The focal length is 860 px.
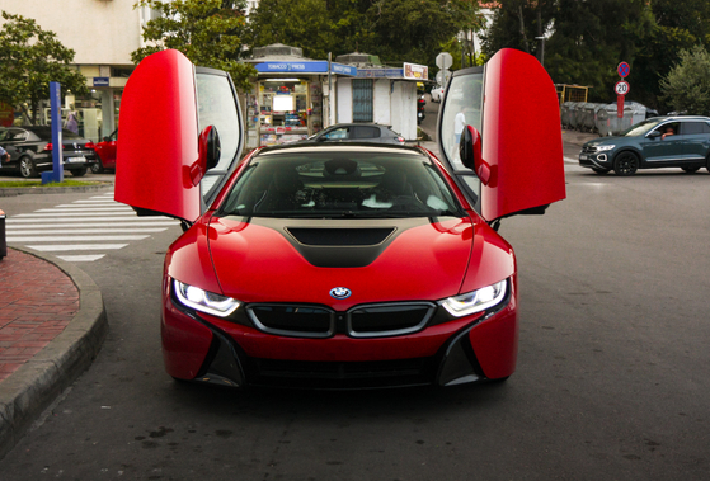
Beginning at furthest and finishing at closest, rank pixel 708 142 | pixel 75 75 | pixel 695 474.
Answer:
pixel 75 75
pixel 708 142
pixel 695 474

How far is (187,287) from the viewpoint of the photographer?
4.45m

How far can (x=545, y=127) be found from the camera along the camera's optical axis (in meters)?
6.51

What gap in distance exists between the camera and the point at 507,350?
4.50 metres

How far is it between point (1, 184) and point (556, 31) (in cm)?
4565

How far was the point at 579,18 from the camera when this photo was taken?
57679 mm

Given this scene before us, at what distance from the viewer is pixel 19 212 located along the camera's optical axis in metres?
15.8

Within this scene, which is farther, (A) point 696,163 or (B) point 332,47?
(B) point 332,47

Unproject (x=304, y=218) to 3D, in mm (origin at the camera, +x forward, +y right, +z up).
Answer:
(5149, -305, 129)

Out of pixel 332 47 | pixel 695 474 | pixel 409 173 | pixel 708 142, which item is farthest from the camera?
pixel 332 47

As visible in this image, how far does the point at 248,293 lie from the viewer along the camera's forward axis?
13.9 feet

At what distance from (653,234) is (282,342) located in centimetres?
931

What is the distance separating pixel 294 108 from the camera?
118 feet

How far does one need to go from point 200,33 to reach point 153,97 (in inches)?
931

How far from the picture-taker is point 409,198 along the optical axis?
18.0ft

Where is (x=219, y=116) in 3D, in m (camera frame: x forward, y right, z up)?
(7.57, -1.20, 1.10)

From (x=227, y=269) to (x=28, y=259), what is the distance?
5.42 metres

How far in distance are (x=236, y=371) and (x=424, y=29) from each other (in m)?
48.7

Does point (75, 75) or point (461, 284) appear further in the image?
point (75, 75)

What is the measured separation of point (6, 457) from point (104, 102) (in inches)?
1542

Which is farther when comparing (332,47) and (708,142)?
(332,47)

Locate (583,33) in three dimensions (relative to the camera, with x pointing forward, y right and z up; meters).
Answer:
(59.03, 15.64, 14.16)

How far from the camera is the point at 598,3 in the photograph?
57764 mm
